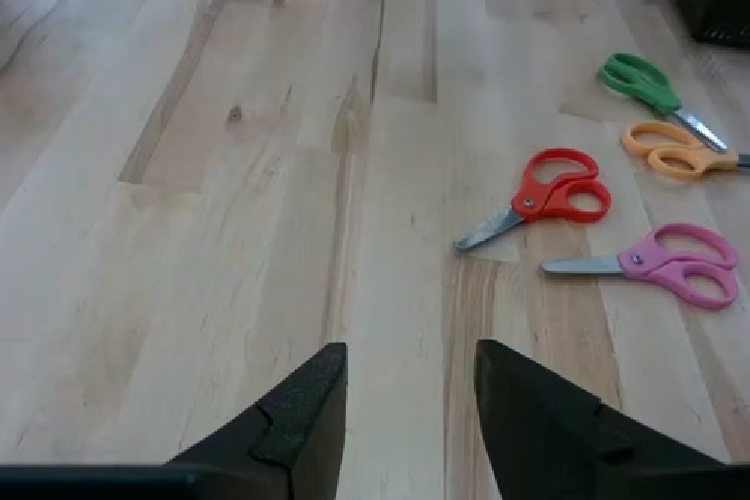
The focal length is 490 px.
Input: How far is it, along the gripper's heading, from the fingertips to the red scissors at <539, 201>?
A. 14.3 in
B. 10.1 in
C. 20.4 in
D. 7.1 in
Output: D
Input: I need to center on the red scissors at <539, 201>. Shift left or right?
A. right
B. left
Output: A
